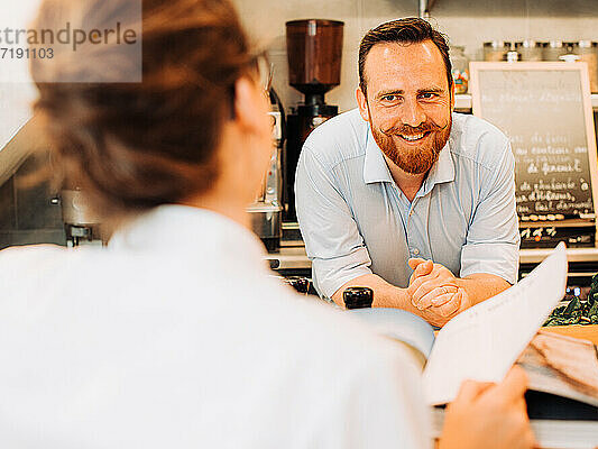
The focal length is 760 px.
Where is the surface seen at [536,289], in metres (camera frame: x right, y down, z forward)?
(0.25, 0.07, 0.78)

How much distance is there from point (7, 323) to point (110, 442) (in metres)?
0.14

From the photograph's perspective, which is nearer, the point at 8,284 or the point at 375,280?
the point at 8,284

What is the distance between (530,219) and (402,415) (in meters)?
2.56

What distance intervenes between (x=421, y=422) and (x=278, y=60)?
2.85 m

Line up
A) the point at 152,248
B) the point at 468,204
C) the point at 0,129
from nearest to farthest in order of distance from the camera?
the point at 152,248
the point at 468,204
the point at 0,129

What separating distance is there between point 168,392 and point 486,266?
1.41 meters

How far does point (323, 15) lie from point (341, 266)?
1718 mm

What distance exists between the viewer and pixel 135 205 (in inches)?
24.3

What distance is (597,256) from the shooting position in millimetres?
2659

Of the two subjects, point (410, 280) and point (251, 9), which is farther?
point (251, 9)

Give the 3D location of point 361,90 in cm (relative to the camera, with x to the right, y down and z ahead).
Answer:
(16, -34, 190)

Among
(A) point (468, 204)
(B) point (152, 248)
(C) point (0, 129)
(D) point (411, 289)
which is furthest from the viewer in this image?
(C) point (0, 129)

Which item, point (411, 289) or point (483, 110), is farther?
point (483, 110)

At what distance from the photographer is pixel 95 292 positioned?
0.55 m

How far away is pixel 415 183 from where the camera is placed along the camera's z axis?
1917 millimetres

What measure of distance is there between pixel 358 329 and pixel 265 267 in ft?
0.38

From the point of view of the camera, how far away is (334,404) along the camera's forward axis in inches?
19.1

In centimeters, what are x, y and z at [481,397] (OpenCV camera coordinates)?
(16, 15, 65)

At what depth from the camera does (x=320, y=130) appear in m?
2.00

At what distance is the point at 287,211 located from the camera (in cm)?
308

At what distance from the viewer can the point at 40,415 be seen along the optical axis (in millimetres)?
538

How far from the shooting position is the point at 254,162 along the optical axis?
25.7 inches
